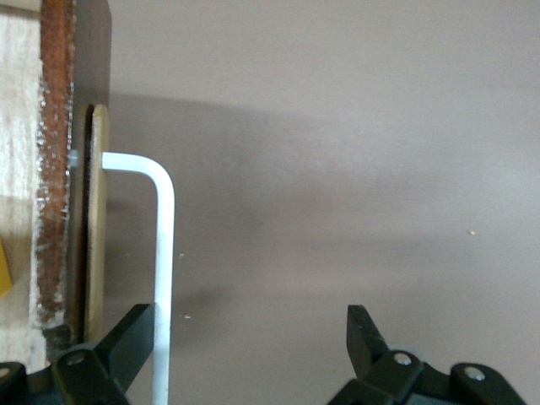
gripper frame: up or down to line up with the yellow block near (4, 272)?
up
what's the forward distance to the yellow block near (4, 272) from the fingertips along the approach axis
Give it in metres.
0.005 metres
